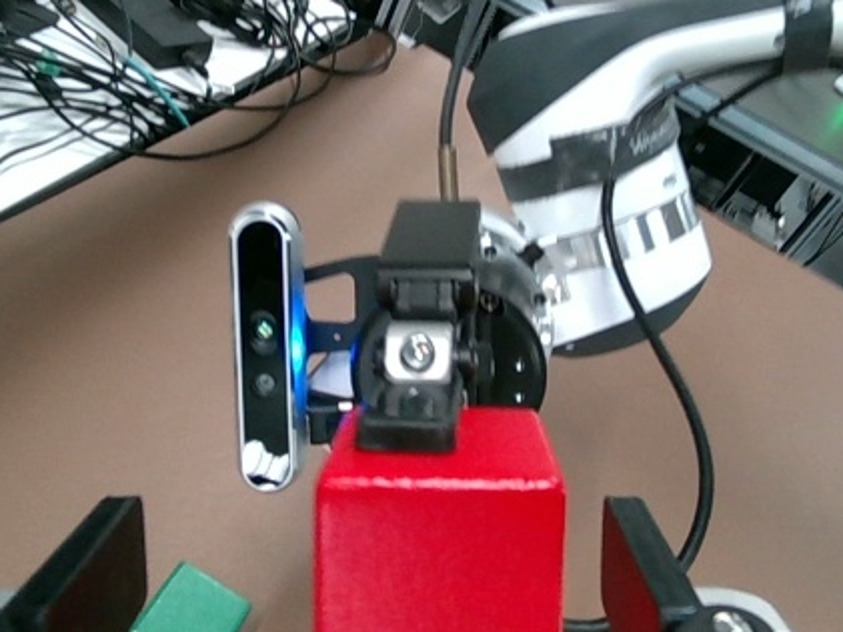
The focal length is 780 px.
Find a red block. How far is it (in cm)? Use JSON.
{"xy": [439, 547], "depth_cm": 18.0}
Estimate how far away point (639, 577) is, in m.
0.123
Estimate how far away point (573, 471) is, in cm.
71.5
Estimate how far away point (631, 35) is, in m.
0.379
